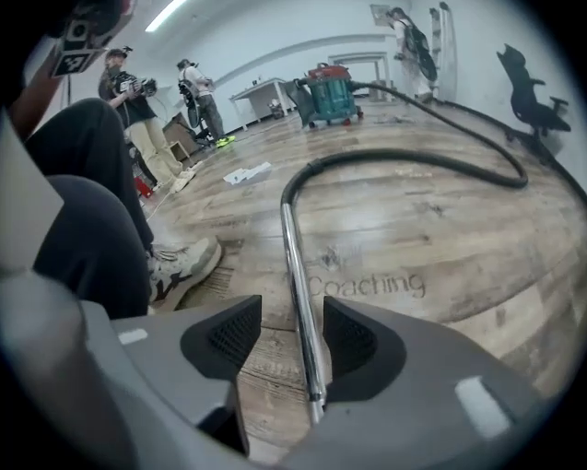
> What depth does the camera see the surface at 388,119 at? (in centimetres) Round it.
65
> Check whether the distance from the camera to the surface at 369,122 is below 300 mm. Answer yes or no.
no
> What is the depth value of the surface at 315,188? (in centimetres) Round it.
40
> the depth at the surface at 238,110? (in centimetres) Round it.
267
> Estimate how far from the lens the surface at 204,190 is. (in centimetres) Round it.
79
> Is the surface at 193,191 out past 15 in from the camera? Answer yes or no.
yes
